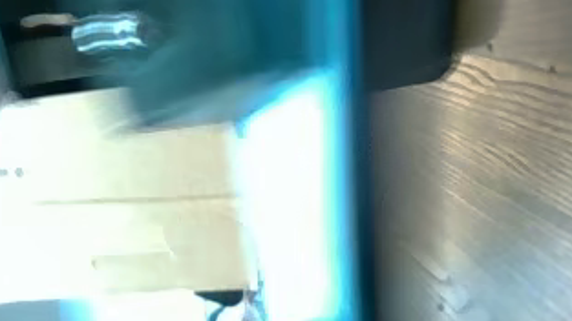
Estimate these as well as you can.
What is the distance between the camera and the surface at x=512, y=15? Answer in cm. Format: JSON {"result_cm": 33.1}
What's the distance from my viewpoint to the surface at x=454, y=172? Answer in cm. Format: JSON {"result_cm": 41.2}
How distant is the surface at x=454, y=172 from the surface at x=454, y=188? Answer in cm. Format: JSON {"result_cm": 1.2}
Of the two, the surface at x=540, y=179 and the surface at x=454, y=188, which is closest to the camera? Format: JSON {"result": "surface at x=540, y=179"}
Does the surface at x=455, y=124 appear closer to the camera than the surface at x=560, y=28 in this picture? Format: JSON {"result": false}
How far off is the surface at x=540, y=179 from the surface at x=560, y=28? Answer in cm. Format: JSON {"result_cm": 7.6}
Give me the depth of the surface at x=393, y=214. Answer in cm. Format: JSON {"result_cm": 54.1}
